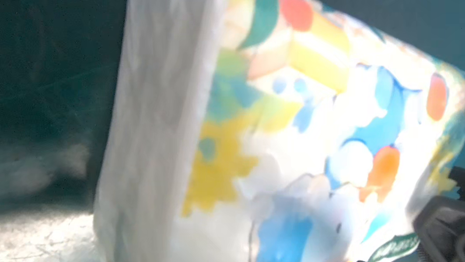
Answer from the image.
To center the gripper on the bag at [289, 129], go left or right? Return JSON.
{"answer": "right"}

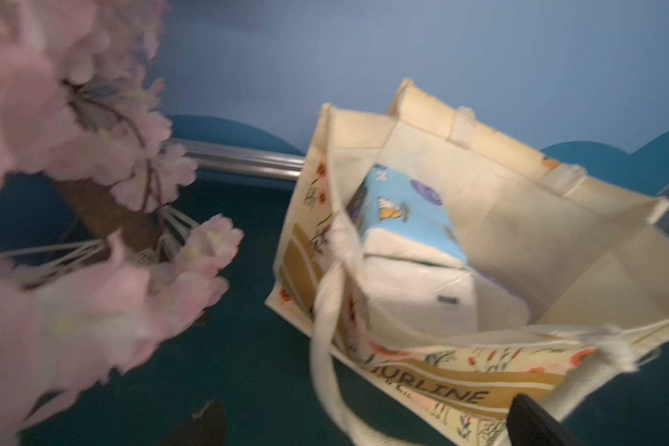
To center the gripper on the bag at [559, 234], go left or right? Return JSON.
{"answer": "right"}

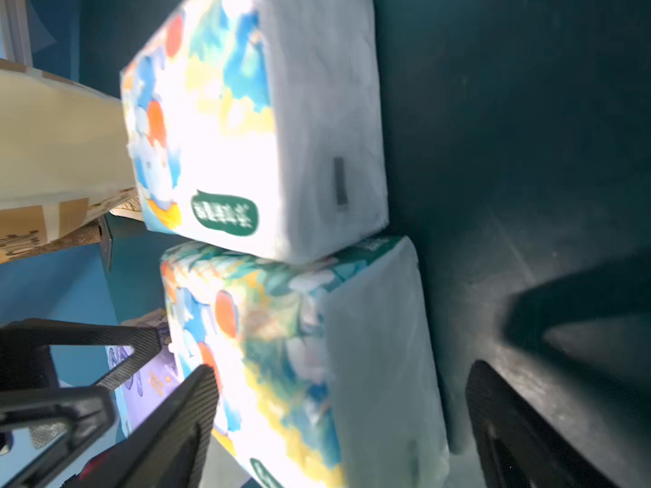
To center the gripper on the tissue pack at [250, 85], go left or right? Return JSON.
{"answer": "left"}

